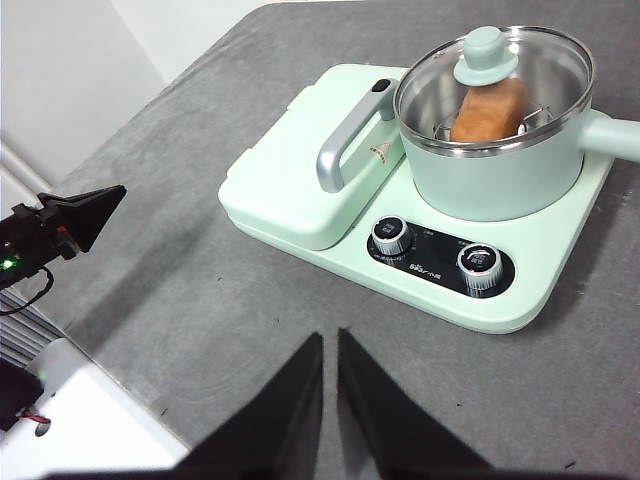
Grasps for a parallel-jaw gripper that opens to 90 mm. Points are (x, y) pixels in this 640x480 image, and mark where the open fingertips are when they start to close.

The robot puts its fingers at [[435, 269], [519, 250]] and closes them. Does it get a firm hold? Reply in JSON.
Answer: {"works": true}

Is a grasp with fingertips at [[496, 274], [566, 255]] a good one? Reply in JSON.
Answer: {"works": false, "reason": "finger_hits_object"}

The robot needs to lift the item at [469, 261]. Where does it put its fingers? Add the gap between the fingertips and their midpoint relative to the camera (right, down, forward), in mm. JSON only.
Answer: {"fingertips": [[446, 273], [517, 265]], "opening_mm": 55, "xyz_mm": [125, 26, 369]}

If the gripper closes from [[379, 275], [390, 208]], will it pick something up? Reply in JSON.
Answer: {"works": false, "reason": "blocked"}

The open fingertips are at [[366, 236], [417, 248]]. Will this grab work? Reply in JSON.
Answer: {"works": true}

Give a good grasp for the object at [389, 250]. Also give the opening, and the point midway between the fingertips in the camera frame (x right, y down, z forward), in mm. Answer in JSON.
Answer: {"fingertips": [[368, 227], [423, 247]], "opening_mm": 62, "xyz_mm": [62, -1, 420]}

